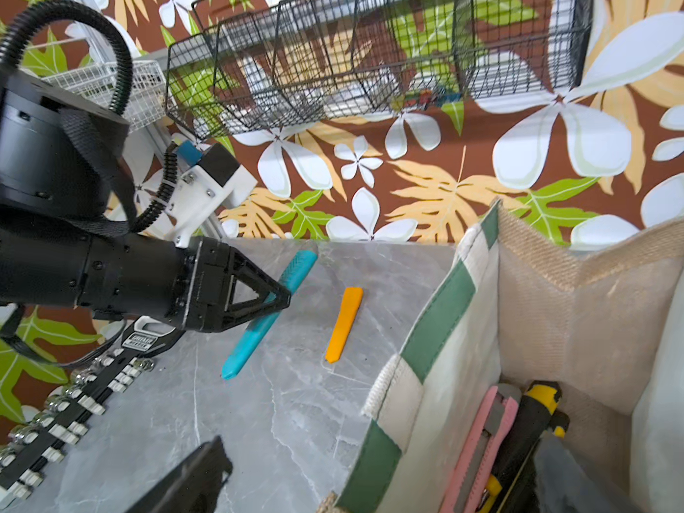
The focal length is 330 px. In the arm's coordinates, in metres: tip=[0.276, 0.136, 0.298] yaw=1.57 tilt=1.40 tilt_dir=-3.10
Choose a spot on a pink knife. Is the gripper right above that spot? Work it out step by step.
Pink knife: at (480, 457)
Where the gripper would land: below the image
Offset right in the image ≈ 0.045 m
Offset up in the image ≈ 0.108 m
Image right, in the arm's axes = (cos(yaw), sin(yaw)) = (cos(1.57), sin(1.57)) = (0.001, 1.000)
Image up, in the arm's axes = (-sin(yaw), cos(yaw)) = (-1.000, 0.001)
Move = offset right · image right + offset up · image up = 0.045 · (0.001, 1.000) + 0.108 · (-1.000, 0.001) = (-0.108, 0.045) m
Goal = tip + move = (0.276, 0.136) + (-0.108, 0.045) = (0.168, 0.181) m
Length of the move = √((-0.108)² + 0.045²) = 0.117 m
Lined up (within 0.02 m)? 0.117 ≥ 0.02, so no
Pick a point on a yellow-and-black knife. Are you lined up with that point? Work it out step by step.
Yellow-and-black knife: at (525, 437)
Where the gripper would land: below the image
Offset right in the image ≈ 0.093 m
Offset up in the image ≈ 0.125 m
Image right, in the arm's axes = (cos(yaw), sin(yaw)) = (cos(1.57), sin(1.57)) = (0.001, 1.000)
Image up, in the arm's axes = (-sin(yaw), cos(yaw)) = (-1.000, 0.001)
Move = offset right · image right + offset up · image up = 0.093 · (0.001, 1.000) + 0.125 · (-1.000, 0.001) = (-0.125, 0.093) m
Goal = tip + move = (0.276, 0.136) + (-0.125, 0.093) = (0.151, 0.229) m
Length of the move = √((-0.125)² + 0.093²) = 0.156 m
Lined up (within 0.02 m)? 0.156 ≥ 0.02, so no
